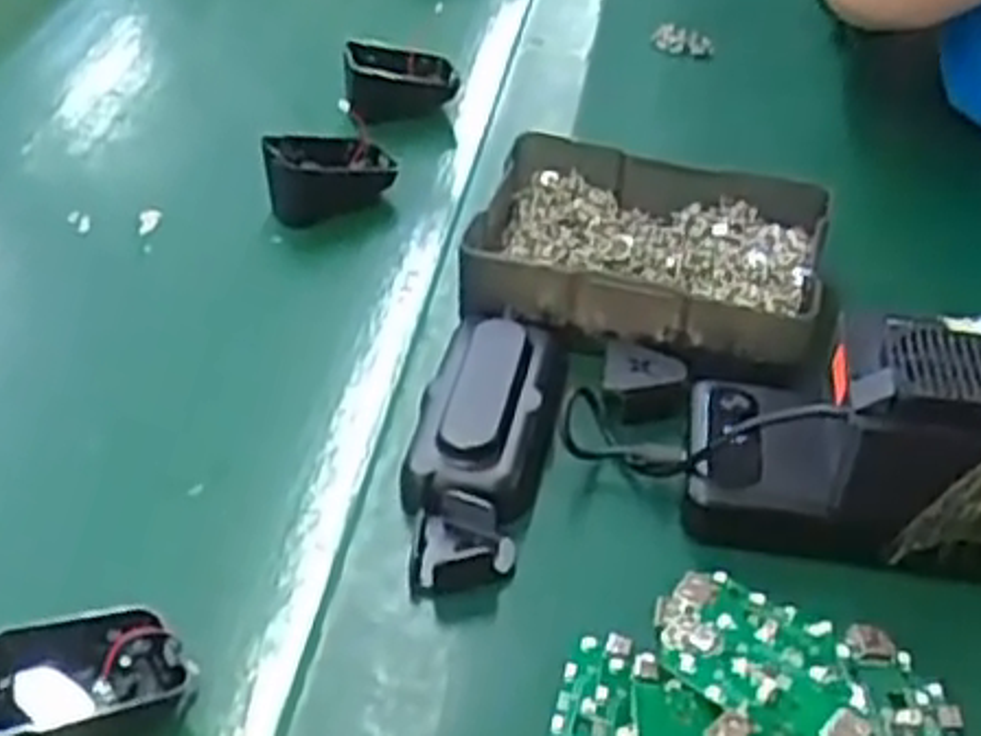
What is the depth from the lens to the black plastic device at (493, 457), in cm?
51.1
